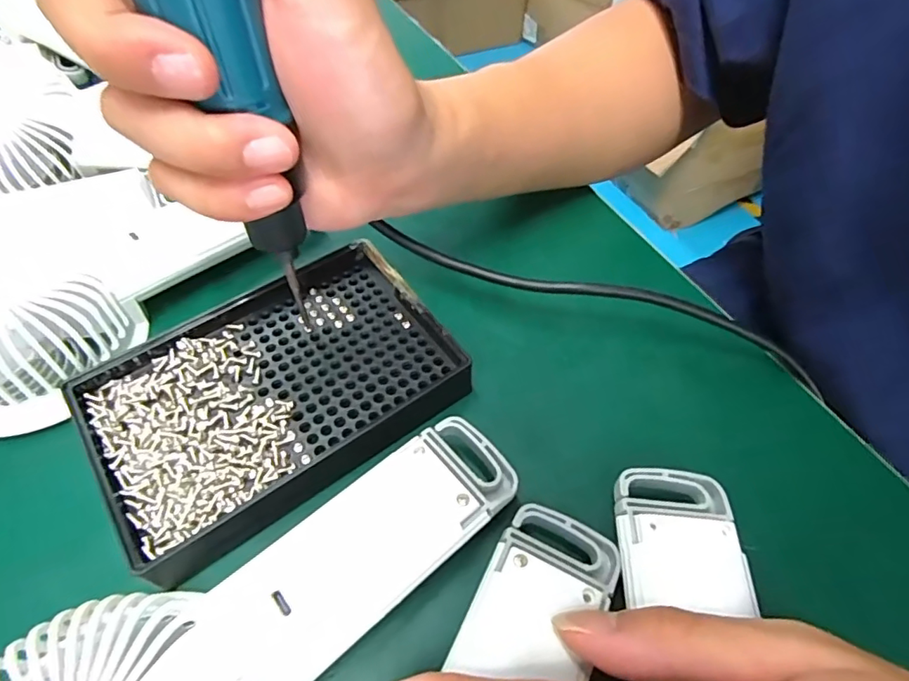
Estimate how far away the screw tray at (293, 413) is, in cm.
21.7
